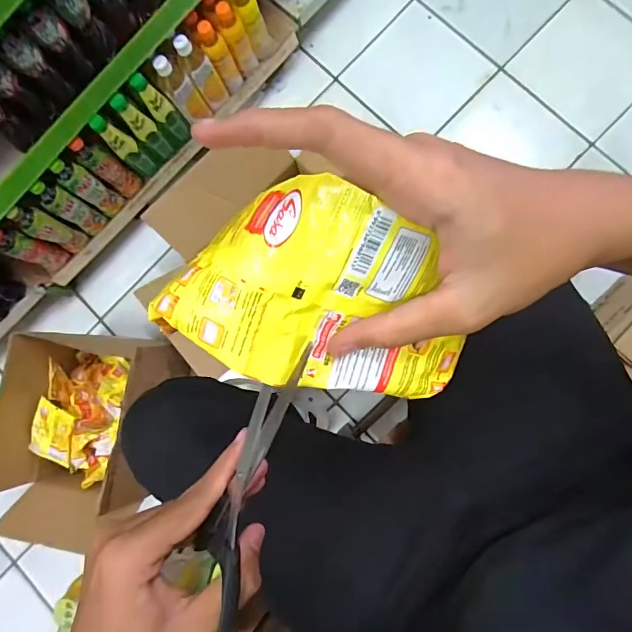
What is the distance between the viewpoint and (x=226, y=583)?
223 millimetres

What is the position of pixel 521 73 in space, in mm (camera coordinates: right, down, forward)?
(536, -633, 1112)

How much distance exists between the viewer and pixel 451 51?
3.873ft

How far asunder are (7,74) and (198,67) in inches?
14.34

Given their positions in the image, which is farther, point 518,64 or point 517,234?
point 518,64

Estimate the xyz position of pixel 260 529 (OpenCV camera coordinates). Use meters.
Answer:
(-0.033, 0.128, 0.256)

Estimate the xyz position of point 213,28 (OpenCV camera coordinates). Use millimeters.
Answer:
(-218, -611, 906)

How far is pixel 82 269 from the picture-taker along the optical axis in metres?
1.11

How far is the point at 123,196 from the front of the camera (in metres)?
1.04

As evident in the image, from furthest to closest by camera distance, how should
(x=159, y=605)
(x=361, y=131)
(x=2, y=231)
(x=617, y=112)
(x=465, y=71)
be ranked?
(x=465, y=71)
(x=617, y=112)
(x=2, y=231)
(x=159, y=605)
(x=361, y=131)

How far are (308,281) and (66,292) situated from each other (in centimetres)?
117.4

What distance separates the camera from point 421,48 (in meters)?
1.20

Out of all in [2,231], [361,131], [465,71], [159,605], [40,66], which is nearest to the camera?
[361,131]

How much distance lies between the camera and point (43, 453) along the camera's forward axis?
3.144ft

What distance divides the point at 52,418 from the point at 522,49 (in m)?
1.46

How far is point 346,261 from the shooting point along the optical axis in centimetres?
18.6

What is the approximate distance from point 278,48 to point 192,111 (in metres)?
0.28

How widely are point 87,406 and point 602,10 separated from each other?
1.60 m

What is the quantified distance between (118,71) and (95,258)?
0.48 m

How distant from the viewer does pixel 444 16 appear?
114.8cm

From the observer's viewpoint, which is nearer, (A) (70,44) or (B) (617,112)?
(A) (70,44)

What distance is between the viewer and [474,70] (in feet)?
3.85

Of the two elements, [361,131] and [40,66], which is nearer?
[361,131]
